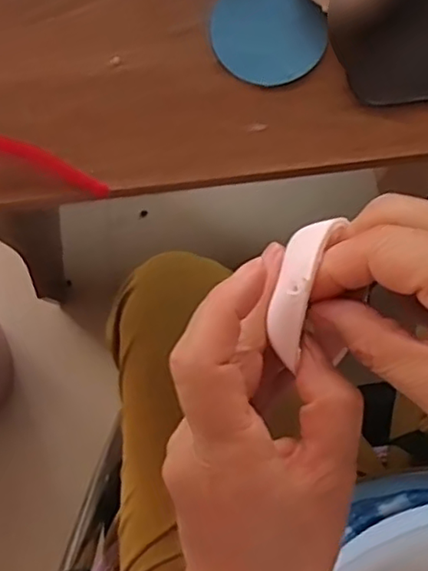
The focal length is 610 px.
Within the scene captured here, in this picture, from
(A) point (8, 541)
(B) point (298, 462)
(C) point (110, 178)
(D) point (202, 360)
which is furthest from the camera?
(A) point (8, 541)

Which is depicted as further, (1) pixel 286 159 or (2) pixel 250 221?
(2) pixel 250 221

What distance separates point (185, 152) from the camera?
0.297 metres

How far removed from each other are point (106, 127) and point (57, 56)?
4.7 cm

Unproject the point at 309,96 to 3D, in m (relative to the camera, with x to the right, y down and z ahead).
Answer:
(0.048, -0.094, 0.299)

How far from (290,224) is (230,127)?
725 mm

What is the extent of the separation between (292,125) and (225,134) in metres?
0.034

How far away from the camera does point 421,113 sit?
0.296 metres

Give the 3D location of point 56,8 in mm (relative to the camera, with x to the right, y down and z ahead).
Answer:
(-81, -143, 308)

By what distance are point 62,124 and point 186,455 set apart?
170 millimetres

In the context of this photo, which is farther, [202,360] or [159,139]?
[159,139]

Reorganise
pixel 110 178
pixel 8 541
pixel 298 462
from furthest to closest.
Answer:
pixel 8 541 → pixel 110 178 → pixel 298 462

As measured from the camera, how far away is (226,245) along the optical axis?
1.034 metres

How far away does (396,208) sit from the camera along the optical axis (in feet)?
0.720

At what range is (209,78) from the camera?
301 millimetres

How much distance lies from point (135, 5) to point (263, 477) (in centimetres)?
23.6

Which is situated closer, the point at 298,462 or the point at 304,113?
the point at 298,462

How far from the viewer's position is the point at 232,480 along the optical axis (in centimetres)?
20.2

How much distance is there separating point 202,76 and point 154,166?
5.3 centimetres

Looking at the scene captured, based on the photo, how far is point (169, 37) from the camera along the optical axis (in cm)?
30.3

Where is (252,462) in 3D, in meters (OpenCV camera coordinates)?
(0.012, 0.057, 0.200)

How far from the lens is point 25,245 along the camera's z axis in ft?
3.111

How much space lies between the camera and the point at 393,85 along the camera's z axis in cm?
30.0
